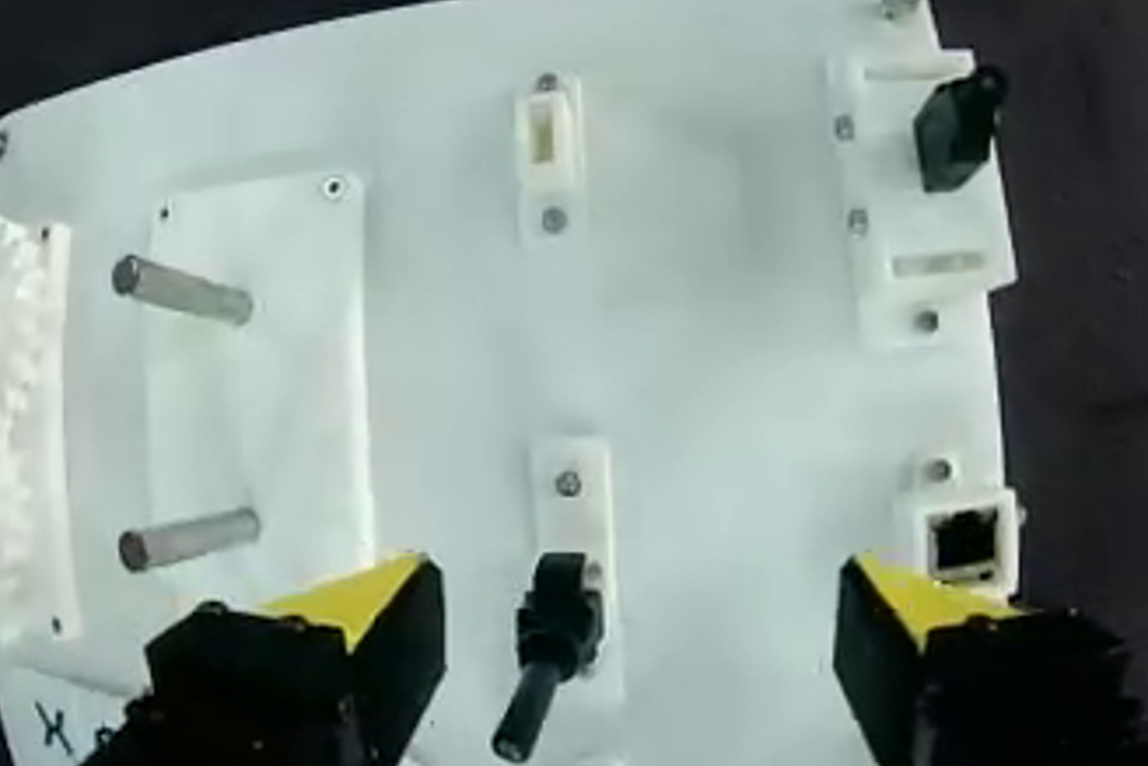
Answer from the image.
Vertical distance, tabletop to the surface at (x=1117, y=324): 0 inches
